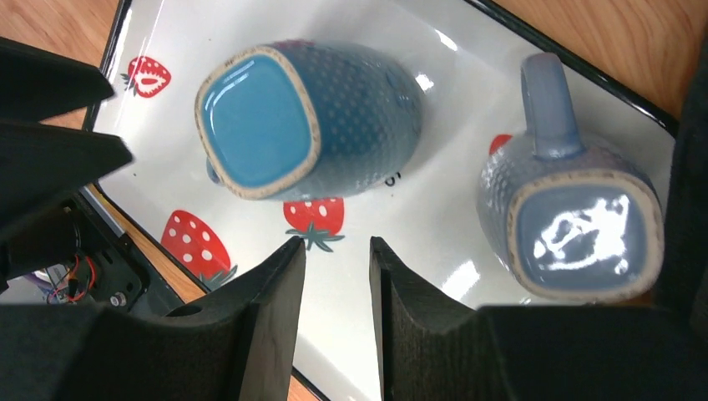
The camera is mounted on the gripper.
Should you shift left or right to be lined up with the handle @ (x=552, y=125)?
Right
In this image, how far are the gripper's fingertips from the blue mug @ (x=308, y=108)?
Roughly 5.9 cm
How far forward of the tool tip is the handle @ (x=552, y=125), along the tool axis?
Roughly 1.8 cm
